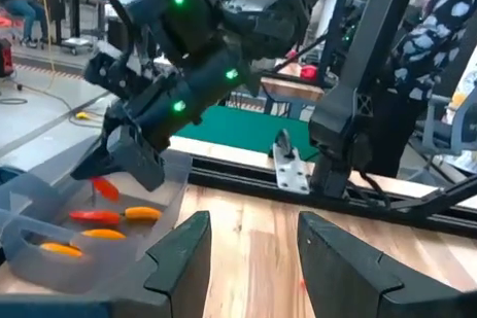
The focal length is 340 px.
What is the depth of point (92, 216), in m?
0.396
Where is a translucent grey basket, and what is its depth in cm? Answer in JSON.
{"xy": [32, 203], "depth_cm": 34.9}
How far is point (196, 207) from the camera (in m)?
0.472
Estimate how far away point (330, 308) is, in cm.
8.1
